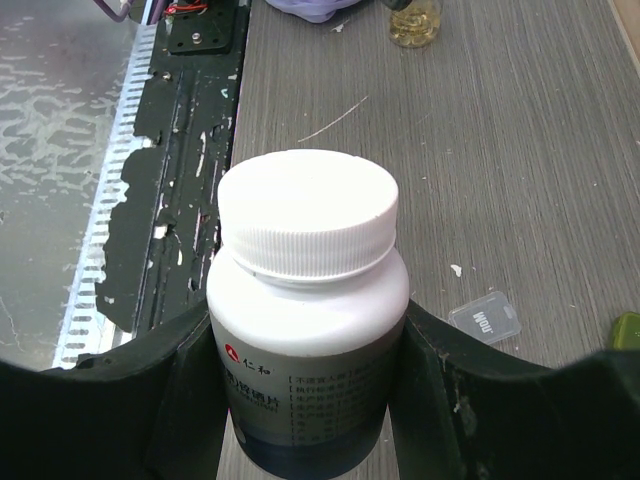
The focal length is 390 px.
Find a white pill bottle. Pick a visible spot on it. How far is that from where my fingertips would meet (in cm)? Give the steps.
Where the fingertips would meet: at (308, 291), depth ~ 14.9 cm
White pill bottle: at (307, 282), depth ~ 8.2 cm
Forward = object depth - fingertip depth = 8.2 - 14.9 = -6.7 cm
Right of the fingertips ~ 0.1 cm
Down from the fingertips ~ -1.0 cm
Straight-line distance = sqrt(forward**2 + right**2 + down**2) = sqrt((-6.7)**2 + 0.1**2 + (-1.0)**2) = 6.8 cm
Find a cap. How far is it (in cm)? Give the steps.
Pixel: (307, 215)
Opposite edges: (220, 215), (396, 215)
Size in pixels = 396 - 220 = 176 px
True size ~ 3.8 cm
Distance = focal length * true size / size in pixels = 390 * 3.8 / 176 = 8.4 cm
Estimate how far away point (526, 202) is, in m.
0.309
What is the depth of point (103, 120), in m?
0.403
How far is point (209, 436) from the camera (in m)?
0.105
